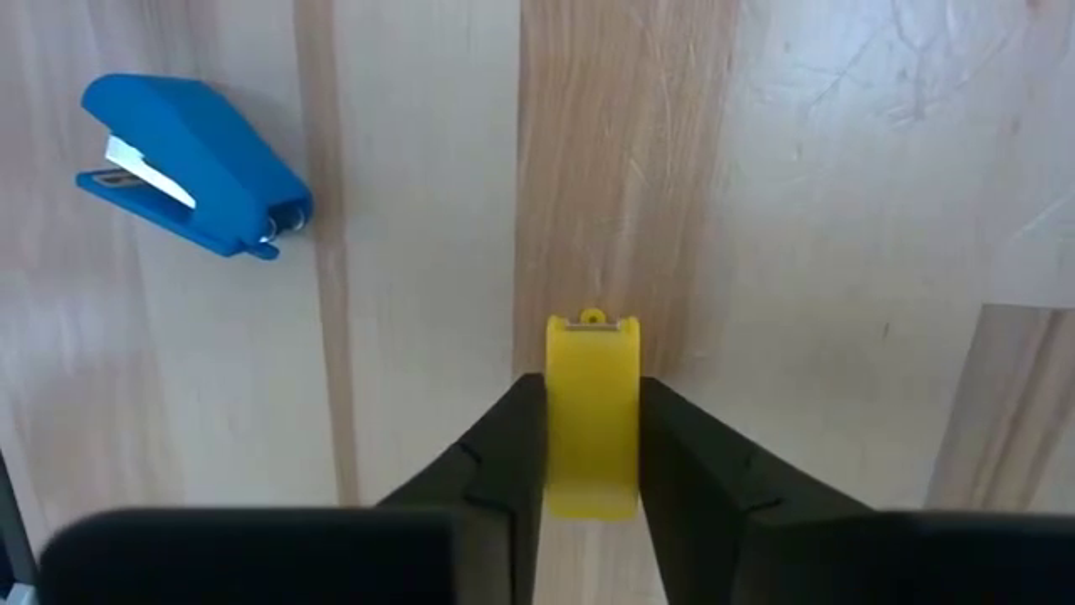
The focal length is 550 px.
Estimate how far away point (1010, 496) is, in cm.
10.5
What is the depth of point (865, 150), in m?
0.092
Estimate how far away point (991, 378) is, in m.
0.099
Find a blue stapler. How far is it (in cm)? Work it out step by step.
Pixel: (199, 178)
Edge pixels: (163, 225), (224, 100)
Size in pixels = √((224 − 163)² + (225 − 100)²) = 139 px
Real size ≈ 2.7 cm
Distance = focal length × real size / size in pixels = 550 × 2.7 / 139 = 10.7 cm
